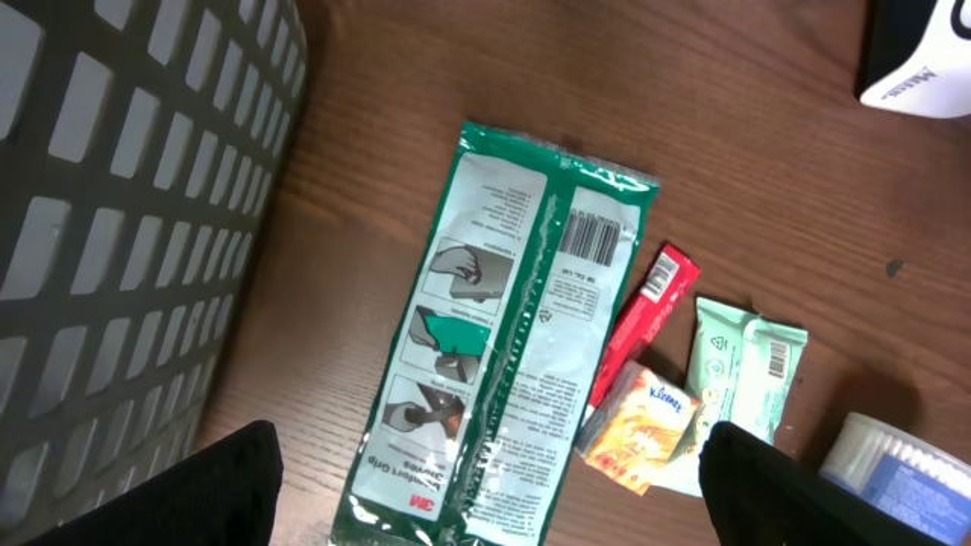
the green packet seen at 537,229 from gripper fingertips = 241 mm.
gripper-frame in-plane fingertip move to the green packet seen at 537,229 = Right by 32 mm, down by 45 mm.
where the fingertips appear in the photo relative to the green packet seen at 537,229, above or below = Below.
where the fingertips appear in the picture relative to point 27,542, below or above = Above.
